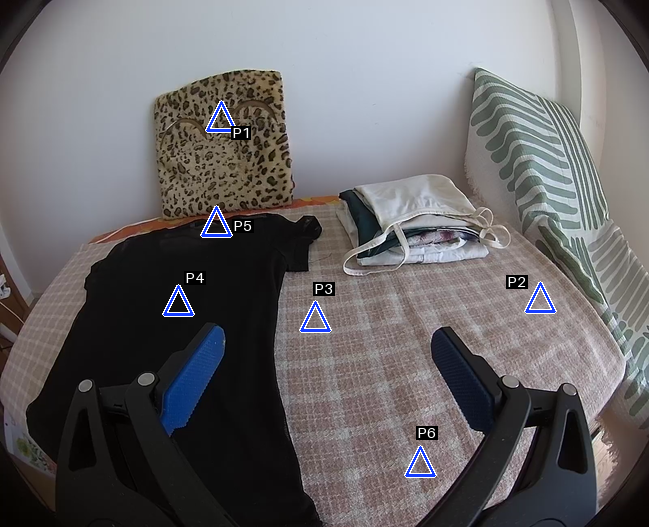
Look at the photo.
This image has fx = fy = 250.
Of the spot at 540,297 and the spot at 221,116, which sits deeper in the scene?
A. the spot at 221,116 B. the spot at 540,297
A
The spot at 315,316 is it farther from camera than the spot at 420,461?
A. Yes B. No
A
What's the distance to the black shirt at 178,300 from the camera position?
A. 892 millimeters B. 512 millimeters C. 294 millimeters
C
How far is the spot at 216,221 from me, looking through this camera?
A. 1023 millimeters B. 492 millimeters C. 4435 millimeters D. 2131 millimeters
B
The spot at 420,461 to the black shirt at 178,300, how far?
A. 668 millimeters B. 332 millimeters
B
